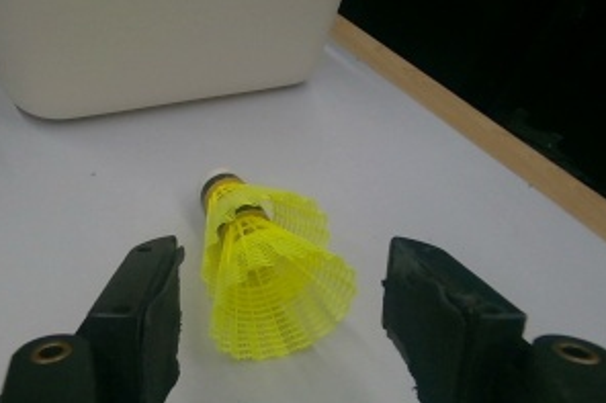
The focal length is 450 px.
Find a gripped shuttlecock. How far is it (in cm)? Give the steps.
Location: (279, 283)
Edge pixels: (277, 191), (281, 355)
Size in pixels = sqrt((281 - 277)^2 + (355 - 191)^2) = 164 px
Physical size ≈ 7.6 cm
Distance = focal length * physical size / size in pixels = 450 * 7.6 / 164 = 20.9 cm
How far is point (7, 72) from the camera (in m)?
0.262
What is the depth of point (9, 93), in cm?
27.7
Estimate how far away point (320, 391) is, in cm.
19.8
